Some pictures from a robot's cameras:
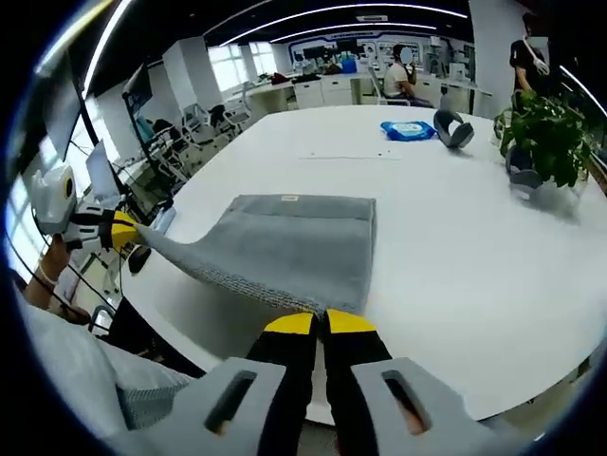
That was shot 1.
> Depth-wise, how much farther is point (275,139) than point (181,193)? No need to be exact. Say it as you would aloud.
thirteen centimetres
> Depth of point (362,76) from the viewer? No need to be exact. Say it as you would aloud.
two hundred eight centimetres
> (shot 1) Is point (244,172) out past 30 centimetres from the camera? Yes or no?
yes
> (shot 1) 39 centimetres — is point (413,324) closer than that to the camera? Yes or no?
yes
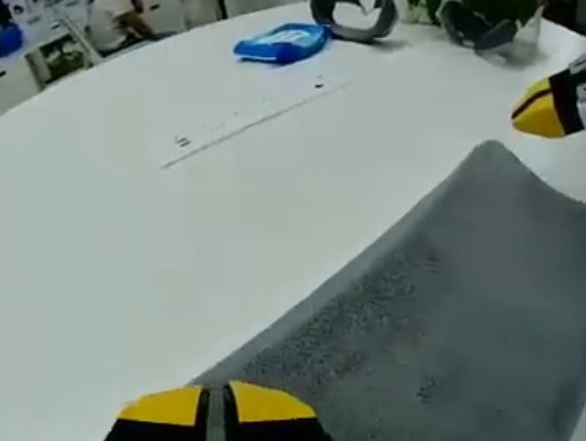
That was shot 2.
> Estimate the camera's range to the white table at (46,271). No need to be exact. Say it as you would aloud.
twenty-four centimetres
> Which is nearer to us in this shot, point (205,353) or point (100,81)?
point (205,353)
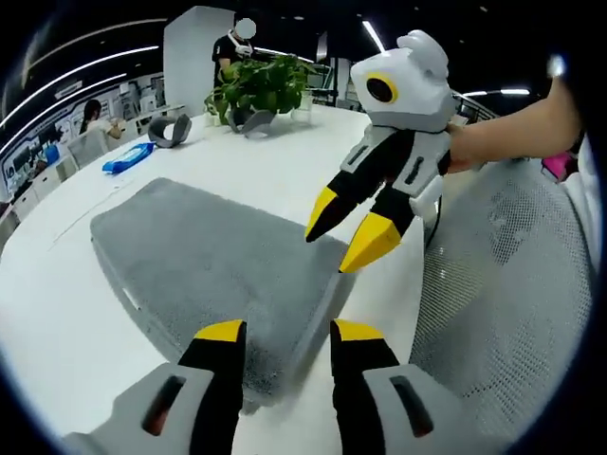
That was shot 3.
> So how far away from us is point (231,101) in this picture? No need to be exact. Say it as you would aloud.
fifty-five centimetres
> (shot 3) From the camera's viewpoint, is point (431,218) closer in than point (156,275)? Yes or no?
no
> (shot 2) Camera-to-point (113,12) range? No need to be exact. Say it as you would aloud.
one hundred forty-six centimetres
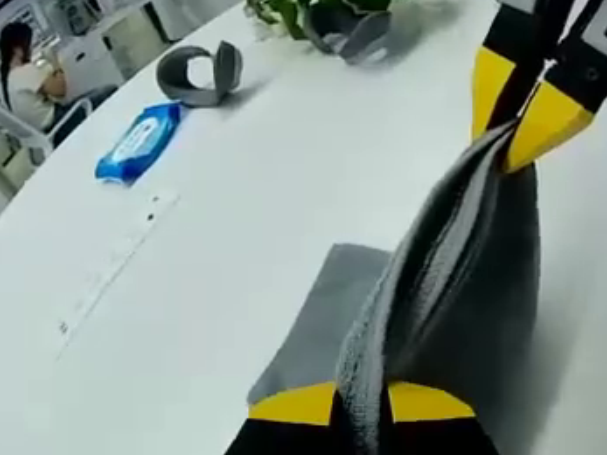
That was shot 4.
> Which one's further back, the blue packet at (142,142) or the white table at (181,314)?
the blue packet
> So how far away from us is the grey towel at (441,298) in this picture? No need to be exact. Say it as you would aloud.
twelve centimetres
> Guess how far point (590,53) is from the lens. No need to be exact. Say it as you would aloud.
ten centimetres
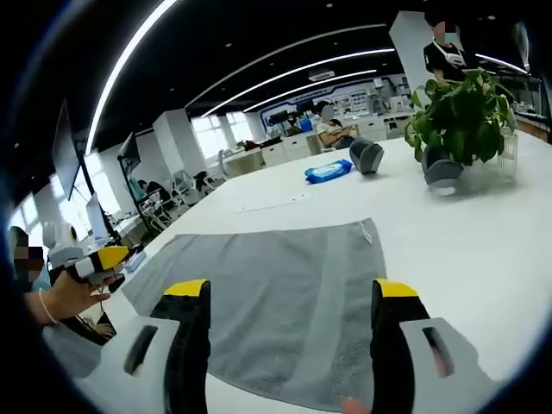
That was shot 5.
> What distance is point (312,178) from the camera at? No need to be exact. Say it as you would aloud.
sixty-five centimetres
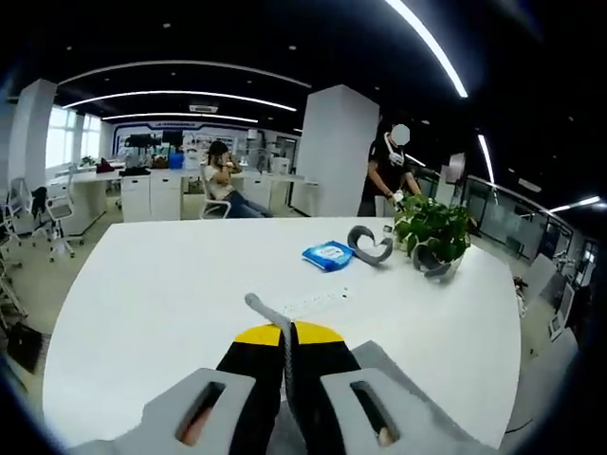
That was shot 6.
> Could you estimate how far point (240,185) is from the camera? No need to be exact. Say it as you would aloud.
two hundred forty-eight centimetres
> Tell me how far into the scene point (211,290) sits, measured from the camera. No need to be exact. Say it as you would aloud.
forty-two centimetres
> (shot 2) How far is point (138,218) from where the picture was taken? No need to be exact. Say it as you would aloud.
twenty-eight centimetres
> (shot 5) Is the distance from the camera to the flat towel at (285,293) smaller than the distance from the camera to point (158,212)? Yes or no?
yes
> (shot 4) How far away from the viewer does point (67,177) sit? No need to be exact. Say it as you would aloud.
sixty-eight centimetres
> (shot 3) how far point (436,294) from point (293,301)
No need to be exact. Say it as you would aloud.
sixteen centimetres
